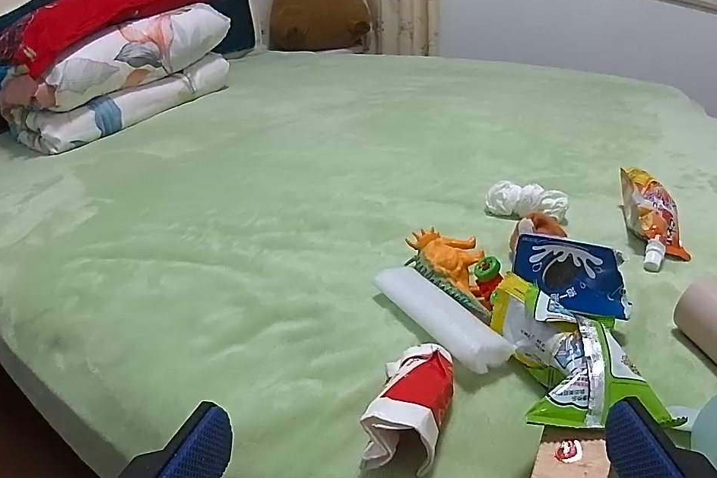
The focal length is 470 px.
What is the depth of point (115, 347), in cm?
30.4
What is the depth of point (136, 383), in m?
0.280
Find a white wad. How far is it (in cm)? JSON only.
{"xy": [525, 197], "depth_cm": 45.9}
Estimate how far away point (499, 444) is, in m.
0.233
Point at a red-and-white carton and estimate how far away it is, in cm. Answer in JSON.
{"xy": [409, 409], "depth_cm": 20.9}
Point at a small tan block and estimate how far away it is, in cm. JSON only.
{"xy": [567, 469], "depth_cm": 18.8}
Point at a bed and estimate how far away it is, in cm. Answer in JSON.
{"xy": [233, 270], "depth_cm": 37.9}
